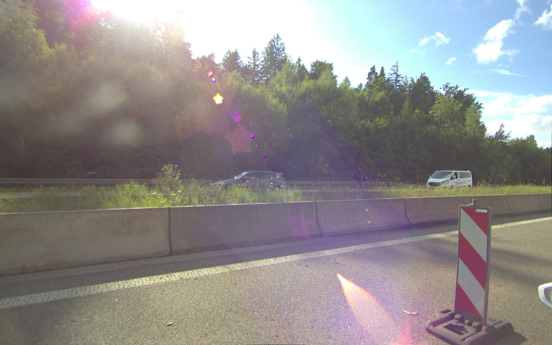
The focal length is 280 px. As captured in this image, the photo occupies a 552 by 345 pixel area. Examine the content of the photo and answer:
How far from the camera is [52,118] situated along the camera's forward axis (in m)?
20.4

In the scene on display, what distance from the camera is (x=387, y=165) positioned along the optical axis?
41.3m

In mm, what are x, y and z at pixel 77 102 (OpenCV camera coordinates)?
(-15255, -5285, 21504)

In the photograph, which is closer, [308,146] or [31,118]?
[31,118]

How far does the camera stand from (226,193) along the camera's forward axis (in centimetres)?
733

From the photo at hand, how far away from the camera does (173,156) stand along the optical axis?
2598 cm

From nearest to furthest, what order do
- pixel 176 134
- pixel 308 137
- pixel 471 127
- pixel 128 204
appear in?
pixel 128 204
pixel 176 134
pixel 308 137
pixel 471 127

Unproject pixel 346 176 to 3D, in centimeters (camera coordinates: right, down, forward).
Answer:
(913, 21, 3807)

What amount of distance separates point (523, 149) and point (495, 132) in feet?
30.4

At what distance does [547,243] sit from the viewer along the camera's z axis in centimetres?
663

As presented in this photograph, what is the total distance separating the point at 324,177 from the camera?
3559 cm

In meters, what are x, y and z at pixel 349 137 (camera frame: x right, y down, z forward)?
(9.16, -4.57, 36.38)

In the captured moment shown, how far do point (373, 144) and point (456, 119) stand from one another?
1762 centimetres

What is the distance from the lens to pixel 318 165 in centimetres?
3479

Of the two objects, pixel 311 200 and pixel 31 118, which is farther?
pixel 31 118

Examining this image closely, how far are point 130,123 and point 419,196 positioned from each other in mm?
21271

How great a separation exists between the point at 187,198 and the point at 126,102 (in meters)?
20.8

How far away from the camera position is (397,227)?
8.38 meters

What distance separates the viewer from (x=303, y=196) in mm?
7731

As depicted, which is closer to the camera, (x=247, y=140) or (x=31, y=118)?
(x=31, y=118)

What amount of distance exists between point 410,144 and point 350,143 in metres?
15.4

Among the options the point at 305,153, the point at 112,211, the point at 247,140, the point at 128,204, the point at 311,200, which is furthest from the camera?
the point at 305,153

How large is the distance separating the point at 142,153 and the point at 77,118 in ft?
16.9
